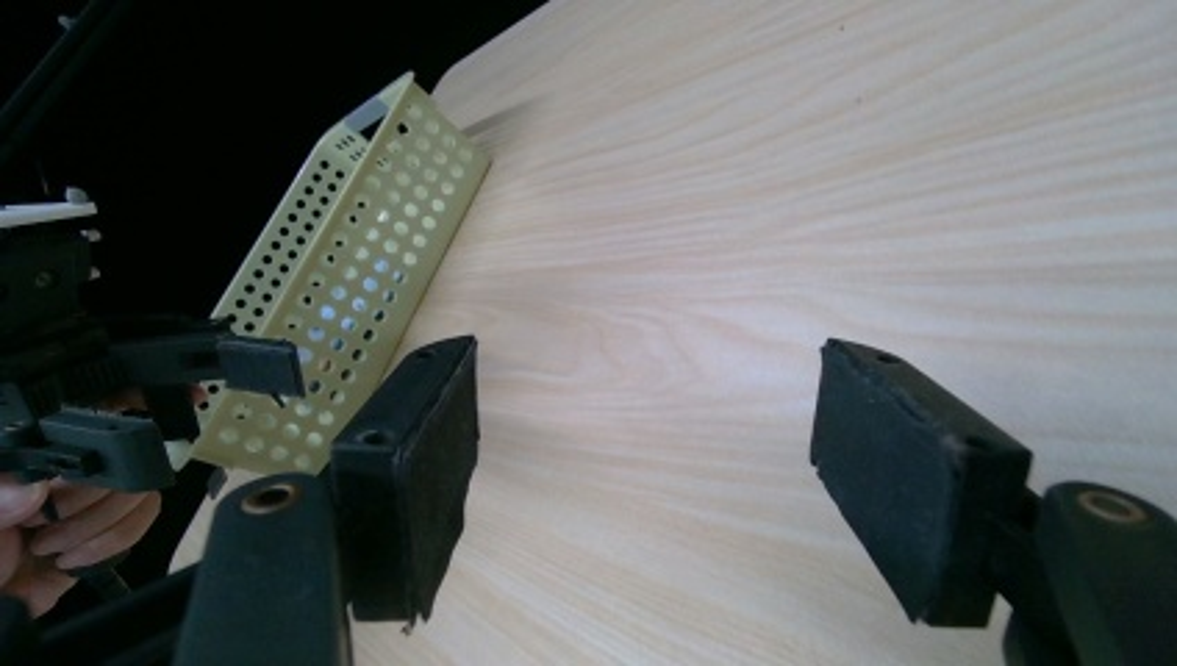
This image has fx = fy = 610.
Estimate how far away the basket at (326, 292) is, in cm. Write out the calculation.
Actual span ≈ 26.7 cm
Opposite edges: (226, 466), (437, 114)
Apparent span = √((437 - 226)² + (466 - 114)²) = 410 px
Depth = focal length × actual span / apparent span = 610 × 26.7 / 410 = 39.7 cm
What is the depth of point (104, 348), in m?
0.26
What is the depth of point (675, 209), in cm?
27.2
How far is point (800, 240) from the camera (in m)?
0.21
